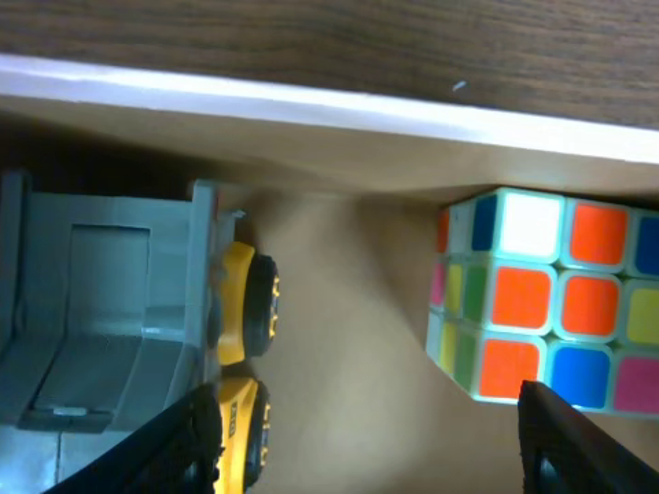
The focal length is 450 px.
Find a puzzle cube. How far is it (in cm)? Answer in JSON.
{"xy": [643, 384], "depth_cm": 11.9}
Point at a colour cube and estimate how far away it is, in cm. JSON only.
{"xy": [560, 279], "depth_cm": 11.7}
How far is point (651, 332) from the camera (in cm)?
11.9
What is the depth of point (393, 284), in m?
0.172
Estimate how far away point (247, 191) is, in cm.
16.5
